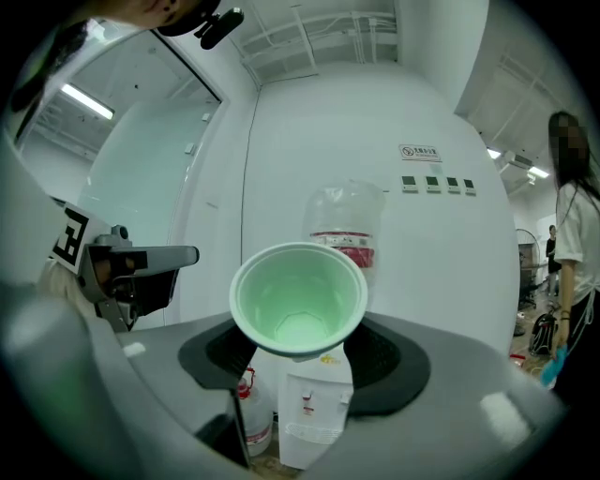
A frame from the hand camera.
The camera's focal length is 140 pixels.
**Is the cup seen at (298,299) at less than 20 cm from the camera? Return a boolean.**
True

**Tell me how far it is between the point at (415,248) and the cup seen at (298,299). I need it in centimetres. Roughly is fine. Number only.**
70

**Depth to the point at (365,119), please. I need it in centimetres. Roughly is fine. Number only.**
76

